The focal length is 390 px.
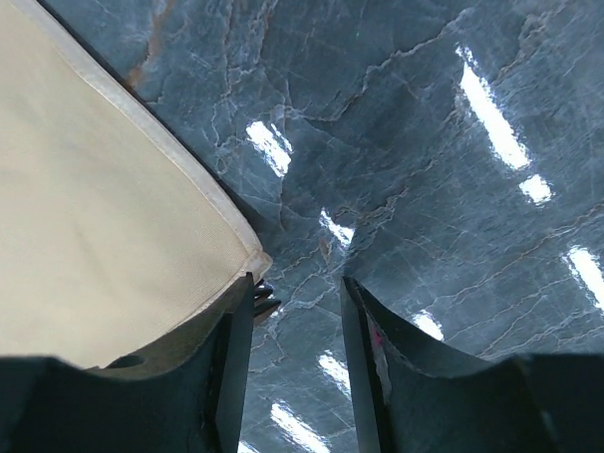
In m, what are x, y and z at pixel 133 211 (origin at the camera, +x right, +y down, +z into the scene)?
(-0.069, -0.006, 0.159)

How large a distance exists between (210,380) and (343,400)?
138mm

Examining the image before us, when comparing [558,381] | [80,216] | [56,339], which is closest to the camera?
[558,381]

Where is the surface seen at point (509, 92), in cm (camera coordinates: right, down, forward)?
(5.8, -3.8, 10.8)

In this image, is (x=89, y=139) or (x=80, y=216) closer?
(x=89, y=139)

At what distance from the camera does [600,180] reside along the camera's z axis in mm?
115

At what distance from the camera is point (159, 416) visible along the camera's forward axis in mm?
52

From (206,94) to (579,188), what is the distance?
4.73 inches

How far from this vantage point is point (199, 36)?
0.387 feet

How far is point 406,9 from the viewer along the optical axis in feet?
0.339

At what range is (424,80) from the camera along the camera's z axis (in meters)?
0.111

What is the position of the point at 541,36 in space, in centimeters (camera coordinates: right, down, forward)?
(6.2, -4.9, 10.0)

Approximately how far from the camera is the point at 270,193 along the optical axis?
141 mm

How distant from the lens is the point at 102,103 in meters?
0.136

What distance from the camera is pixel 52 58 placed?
0.131m

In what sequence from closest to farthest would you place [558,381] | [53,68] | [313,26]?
[558,381], [313,26], [53,68]

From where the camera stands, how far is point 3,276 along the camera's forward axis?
7.87 inches

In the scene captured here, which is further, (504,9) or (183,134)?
(183,134)

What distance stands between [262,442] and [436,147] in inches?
7.97

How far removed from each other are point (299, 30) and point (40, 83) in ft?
0.313

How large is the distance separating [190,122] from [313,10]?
0.178 ft

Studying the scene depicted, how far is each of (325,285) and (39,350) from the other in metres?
0.189
